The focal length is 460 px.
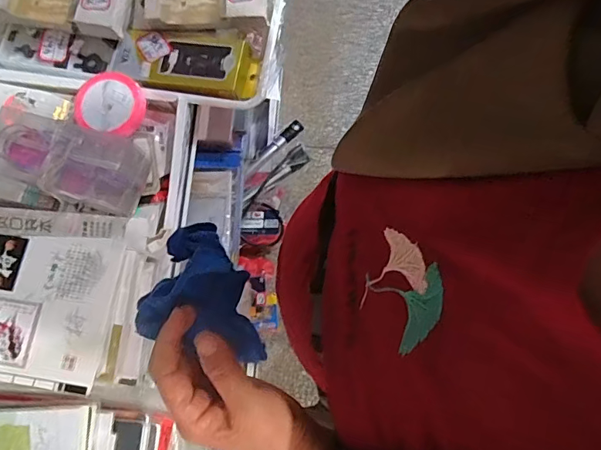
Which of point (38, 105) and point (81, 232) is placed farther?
point (38, 105)

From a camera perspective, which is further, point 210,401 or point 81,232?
point 81,232

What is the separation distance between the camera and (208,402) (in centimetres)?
32.2

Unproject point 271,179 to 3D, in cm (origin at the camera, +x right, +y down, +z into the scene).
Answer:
(-7.3, -11.6, 115.3)

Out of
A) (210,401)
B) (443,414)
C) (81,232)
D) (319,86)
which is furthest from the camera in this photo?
(319,86)

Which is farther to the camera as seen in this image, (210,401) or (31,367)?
(31,367)

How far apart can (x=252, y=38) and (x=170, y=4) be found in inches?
4.47

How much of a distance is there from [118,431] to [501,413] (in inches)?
19.70

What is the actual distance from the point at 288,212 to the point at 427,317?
1.224 meters

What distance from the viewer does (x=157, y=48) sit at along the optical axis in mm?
603

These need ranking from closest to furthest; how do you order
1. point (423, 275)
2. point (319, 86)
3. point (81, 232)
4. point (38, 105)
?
point (423, 275) → point (81, 232) → point (38, 105) → point (319, 86)

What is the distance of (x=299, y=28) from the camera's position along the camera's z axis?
161.4 centimetres

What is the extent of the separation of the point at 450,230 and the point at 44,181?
0.414 m

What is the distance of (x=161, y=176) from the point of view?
563mm

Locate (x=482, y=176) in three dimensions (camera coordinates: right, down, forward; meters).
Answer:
(0.087, -0.023, 0.215)

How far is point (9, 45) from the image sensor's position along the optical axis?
2.012 feet

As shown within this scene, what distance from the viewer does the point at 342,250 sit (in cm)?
31.3

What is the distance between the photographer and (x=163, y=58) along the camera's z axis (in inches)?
23.34

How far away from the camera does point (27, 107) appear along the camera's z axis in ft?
1.882

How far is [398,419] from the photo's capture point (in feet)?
0.833

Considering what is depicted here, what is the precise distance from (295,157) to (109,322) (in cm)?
78.3

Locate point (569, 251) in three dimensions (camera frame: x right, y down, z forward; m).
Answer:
(0.104, 0.010, 0.174)

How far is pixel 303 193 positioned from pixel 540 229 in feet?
4.277
